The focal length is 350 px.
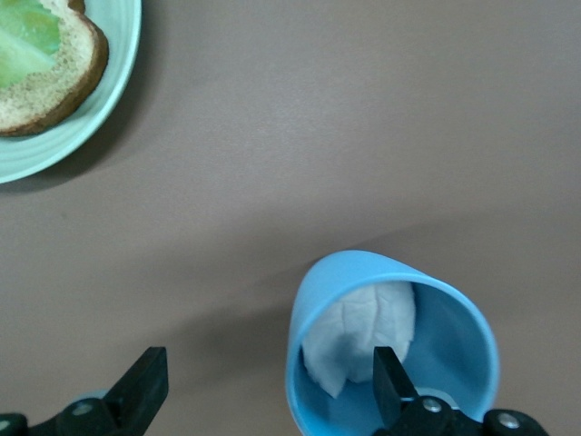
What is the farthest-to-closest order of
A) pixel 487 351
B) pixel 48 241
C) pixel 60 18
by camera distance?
pixel 48 241, pixel 60 18, pixel 487 351

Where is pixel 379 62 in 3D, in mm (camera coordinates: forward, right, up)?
(216, 53, 99)

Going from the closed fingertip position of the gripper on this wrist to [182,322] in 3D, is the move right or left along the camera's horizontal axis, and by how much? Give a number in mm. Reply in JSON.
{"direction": "left", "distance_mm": 62}

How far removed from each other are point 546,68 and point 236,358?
27.2 cm

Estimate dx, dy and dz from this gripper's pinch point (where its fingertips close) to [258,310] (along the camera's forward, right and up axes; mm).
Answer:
(66, -13, 5)

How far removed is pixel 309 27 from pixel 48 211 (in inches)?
7.77

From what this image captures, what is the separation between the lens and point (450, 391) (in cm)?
15.1

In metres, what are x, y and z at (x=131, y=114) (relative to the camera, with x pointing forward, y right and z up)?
(0.214, -0.099, 0.065)

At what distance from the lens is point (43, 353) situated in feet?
0.749

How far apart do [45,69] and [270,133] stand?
115 mm

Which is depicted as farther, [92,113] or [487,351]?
[92,113]

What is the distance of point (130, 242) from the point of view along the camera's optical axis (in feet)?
0.730

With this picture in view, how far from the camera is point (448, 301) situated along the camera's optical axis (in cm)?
15.7

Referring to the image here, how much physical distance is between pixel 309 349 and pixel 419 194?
0.121 meters

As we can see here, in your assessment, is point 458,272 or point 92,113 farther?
point 458,272

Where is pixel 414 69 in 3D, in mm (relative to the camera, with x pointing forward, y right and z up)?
(217, 75, 95)

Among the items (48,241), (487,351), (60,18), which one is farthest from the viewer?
(48,241)

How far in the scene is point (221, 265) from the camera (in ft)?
0.742

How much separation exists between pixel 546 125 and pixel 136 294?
0.285 metres

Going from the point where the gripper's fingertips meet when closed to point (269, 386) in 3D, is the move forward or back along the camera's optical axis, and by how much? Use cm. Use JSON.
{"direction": "forward", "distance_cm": 7.1}

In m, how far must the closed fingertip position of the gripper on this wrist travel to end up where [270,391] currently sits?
0.089

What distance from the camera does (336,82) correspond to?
21.7 cm

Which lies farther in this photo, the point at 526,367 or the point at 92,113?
the point at 526,367

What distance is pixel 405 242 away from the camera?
228 mm

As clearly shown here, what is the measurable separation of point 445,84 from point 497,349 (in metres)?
0.180

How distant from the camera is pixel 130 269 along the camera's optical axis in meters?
0.224

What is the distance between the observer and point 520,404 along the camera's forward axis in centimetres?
24.2
